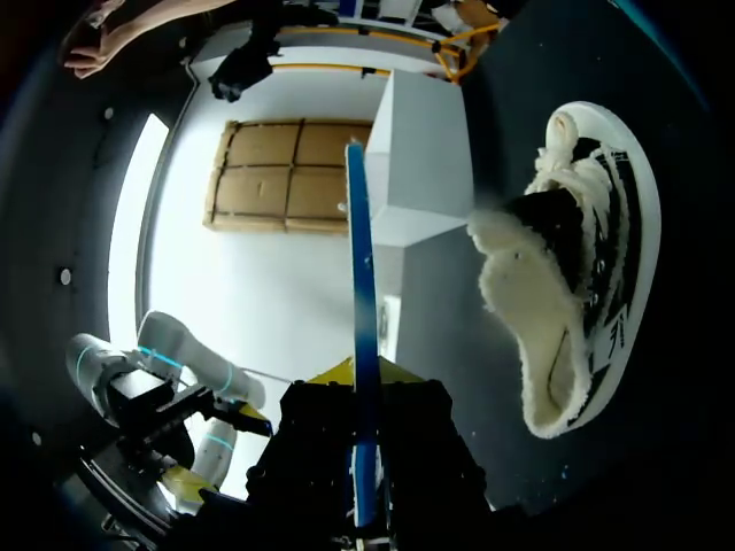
Q: does the camera sit more than 0.9 m from point (288, 348)
Return a boolean.
A: true
Q: Need to know the nearer one: point (255, 305) or point (470, 341).
A: point (470, 341)
Q: How far from the camera would you say point (291, 303) is? Report lengths in metres.
A: 1.49 m
Q: How far is point (472, 140) from where the picture was taken? Report lengths in metres.
A: 0.34 m
Q: Work out how far point (291, 303) is from point (343, 273). Report lengths in metres.
A: 0.39 m
Q: depth of point (364, 84)
Report lengths in metres.
A: 1.50 m
Q: How far is point (288, 348) away from point (255, 305)? Report lengths in metres.
A: 0.36 m
Q: What is the depth value of point (343, 273)? Report lengths in metres.
A: 1.53 m
